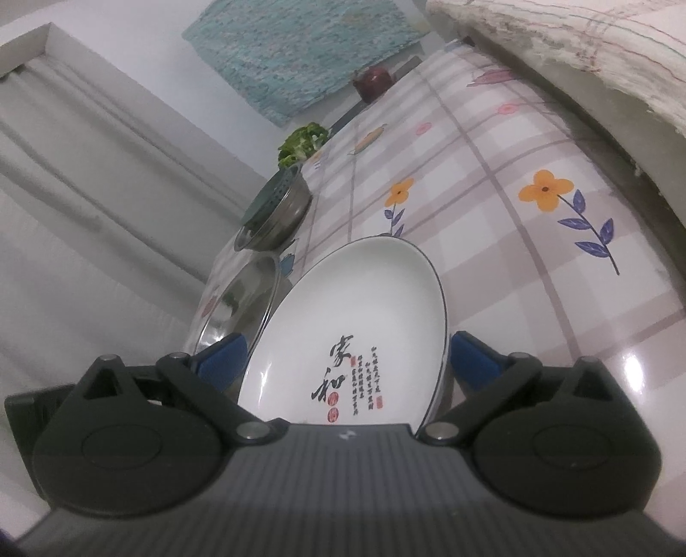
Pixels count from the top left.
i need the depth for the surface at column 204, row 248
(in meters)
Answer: approx. 1.677 m
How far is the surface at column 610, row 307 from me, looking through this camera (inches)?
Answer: approx. 4.0 in
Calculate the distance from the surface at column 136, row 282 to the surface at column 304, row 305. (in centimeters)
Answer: approx. 146.6 cm
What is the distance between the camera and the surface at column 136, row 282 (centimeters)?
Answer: approx. 131.0 cm
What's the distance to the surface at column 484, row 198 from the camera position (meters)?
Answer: approx. 0.196 m
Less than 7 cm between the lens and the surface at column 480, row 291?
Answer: nope
